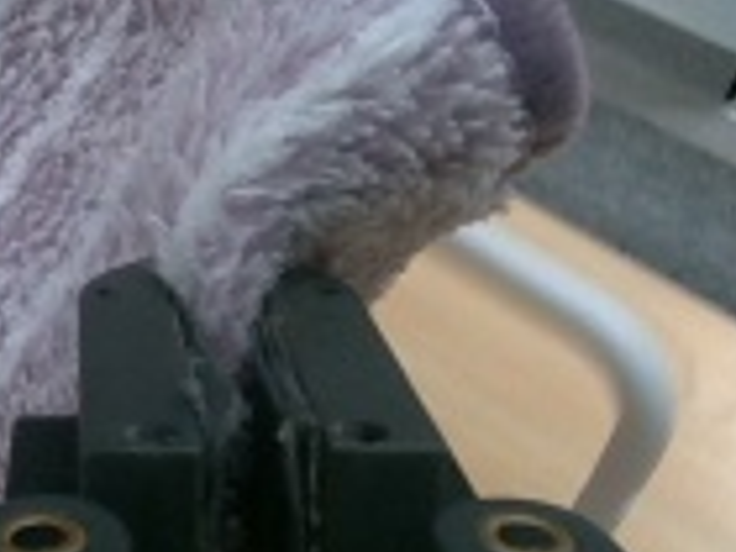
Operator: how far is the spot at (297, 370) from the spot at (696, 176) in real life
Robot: about 1579 millimetres
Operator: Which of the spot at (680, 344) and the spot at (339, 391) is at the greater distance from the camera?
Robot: the spot at (680, 344)
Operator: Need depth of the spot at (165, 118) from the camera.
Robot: about 111 millimetres
